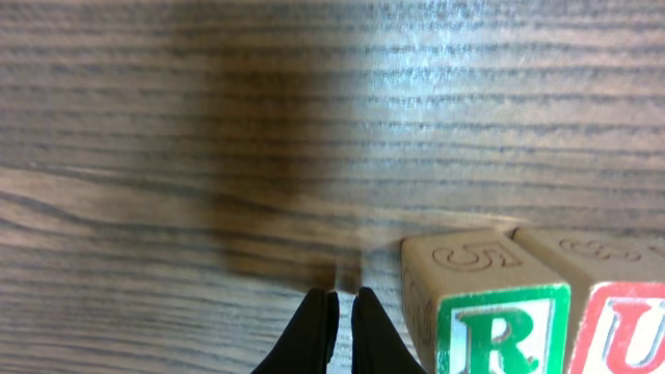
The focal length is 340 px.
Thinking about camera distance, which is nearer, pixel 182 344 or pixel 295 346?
pixel 295 346

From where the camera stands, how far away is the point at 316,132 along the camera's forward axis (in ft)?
0.30

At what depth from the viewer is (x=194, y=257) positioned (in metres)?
0.10

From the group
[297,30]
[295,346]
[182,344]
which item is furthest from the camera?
[182,344]

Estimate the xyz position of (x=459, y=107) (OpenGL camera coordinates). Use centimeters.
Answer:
(3.4, 2.2, -9.0)

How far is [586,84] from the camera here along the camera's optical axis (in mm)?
90

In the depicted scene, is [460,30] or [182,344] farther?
[182,344]

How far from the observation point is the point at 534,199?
0.10 metres

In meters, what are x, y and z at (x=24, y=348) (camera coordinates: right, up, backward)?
(-0.095, -0.049, -0.103)

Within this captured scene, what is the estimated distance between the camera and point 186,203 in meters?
0.09

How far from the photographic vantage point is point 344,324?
0.353ft

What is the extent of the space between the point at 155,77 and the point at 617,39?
120 mm

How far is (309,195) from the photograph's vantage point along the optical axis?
95 mm

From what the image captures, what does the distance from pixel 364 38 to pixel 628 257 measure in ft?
0.29

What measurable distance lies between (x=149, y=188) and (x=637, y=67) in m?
0.14

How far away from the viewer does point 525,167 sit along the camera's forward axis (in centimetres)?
9.6

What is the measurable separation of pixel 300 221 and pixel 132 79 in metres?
0.06

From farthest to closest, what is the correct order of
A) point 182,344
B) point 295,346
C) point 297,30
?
point 182,344, point 297,30, point 295,346

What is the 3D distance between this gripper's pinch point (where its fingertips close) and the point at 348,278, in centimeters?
1.1

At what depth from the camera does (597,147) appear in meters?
0.10

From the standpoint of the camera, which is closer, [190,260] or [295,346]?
[295,346]

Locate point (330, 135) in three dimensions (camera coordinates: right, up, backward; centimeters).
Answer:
(-0.1, 1.4, -9.1)

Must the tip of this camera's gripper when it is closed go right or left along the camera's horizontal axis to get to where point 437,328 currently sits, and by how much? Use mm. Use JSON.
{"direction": "right", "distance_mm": 23}

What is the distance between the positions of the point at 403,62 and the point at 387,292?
0.220 ft

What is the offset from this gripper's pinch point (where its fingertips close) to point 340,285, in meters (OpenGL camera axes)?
(0.003, 0.004, -0.008)

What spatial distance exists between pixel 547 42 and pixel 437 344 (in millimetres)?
80
